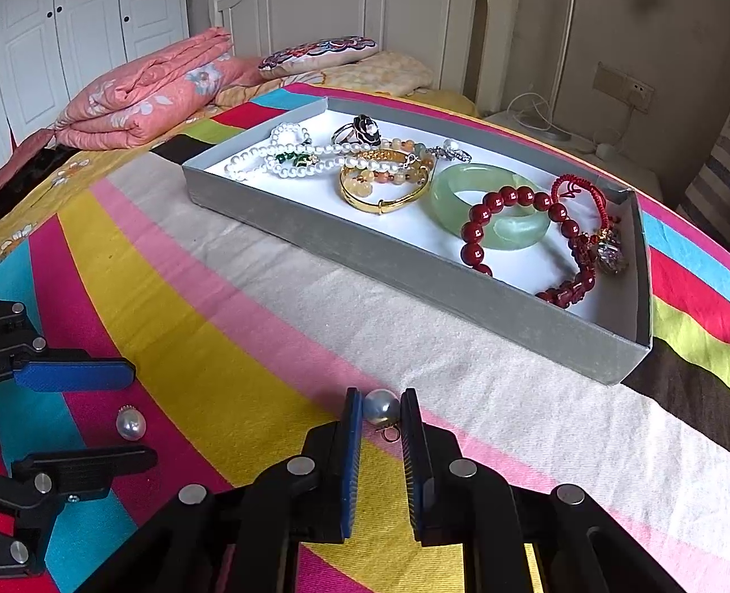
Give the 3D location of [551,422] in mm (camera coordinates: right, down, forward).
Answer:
(77, 51, 122)

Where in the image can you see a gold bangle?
(384,190)

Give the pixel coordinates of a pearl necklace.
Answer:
(286, 160)

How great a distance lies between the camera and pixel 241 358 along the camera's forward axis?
0.145 meters

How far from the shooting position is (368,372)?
0.462 feet

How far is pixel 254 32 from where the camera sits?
1.251 meters

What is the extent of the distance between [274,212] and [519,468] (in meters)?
0.169

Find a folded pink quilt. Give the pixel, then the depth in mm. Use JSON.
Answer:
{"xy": [150, 100], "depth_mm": 774}

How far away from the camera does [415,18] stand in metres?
0.854

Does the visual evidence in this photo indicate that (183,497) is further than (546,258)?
No

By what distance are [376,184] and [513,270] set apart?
11.3 centimetres

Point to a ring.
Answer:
(362, 133)

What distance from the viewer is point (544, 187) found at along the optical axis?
24.3 cm

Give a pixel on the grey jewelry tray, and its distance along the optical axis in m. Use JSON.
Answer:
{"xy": [431, 282], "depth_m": 0.152}

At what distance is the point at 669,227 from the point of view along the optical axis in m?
0.232

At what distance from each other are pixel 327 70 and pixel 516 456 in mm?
996

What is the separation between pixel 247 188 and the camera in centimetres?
18.1

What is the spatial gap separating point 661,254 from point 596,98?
2.775 ft

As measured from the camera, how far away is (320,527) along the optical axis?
0.208 feet

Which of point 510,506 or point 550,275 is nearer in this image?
point 510,506

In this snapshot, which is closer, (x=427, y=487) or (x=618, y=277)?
(x=427, y=487)

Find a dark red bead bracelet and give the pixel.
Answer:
(524, 208)

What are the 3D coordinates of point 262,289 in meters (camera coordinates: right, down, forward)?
(-0.052, -0.004, 0.173)
